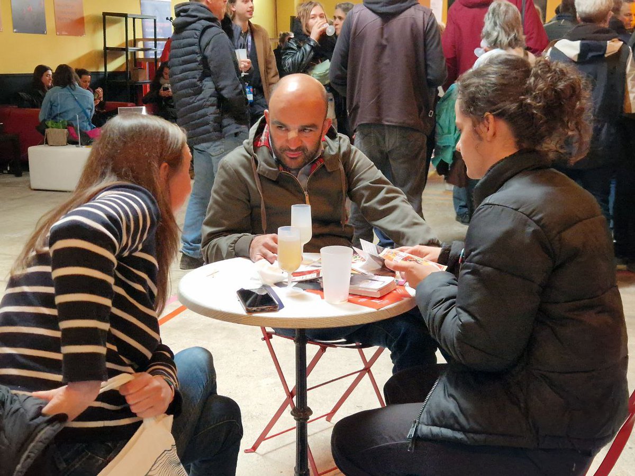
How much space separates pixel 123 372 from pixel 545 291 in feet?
2.89

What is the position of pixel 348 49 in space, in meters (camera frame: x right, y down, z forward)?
(0.21, -1.23, 4.27)

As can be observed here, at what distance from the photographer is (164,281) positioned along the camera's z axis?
1.59 meters

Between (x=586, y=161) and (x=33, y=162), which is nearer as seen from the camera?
(x=586, y=161)

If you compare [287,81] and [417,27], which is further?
[417,27]

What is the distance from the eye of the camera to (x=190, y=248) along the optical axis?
431cm

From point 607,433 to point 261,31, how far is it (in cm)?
408

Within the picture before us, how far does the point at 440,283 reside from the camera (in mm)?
1564

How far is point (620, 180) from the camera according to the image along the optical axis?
439 cm

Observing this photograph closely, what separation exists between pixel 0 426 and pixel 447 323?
0.91 m

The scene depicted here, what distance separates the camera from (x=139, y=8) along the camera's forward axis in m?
10.7

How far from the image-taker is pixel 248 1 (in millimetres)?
4695

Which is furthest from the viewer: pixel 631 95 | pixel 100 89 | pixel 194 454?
pixel 100 89

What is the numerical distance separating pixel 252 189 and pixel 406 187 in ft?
7.05

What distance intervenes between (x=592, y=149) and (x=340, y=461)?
3182mm

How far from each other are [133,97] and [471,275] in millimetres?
9990

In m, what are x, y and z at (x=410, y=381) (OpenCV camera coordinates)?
(0.26, 0.40, 1.82)

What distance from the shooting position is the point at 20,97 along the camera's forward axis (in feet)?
28.9

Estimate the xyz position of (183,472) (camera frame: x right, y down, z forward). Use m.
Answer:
(-0.29, 0.50, 1.39)

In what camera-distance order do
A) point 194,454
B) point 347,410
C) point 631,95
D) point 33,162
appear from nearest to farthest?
1. point 194,454
2. point 347,410
3. point 631,95
4. point 33,162

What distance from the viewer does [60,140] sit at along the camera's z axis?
7.30m

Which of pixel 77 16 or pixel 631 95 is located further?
pixel 77 16

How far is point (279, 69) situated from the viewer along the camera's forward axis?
5.65m
